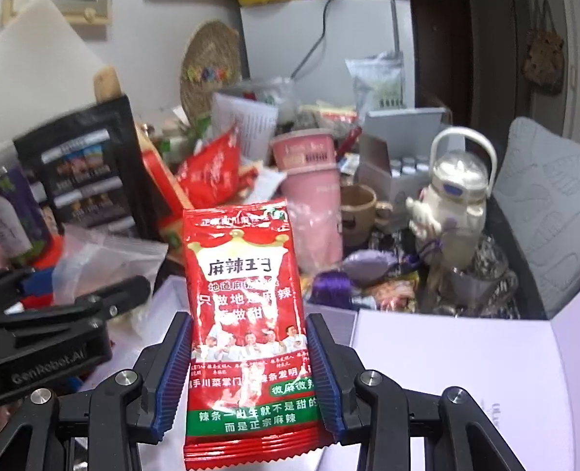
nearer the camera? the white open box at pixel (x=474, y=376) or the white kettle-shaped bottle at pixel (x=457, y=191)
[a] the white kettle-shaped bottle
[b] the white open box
b
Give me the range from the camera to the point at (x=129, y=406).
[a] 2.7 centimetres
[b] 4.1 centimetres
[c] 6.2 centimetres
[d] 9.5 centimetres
c
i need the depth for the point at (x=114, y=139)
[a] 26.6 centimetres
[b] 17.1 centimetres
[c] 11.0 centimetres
a
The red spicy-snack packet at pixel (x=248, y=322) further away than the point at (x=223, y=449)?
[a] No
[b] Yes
b
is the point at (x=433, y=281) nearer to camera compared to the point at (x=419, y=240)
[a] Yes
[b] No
a
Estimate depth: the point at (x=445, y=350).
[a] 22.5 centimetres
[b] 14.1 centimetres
a
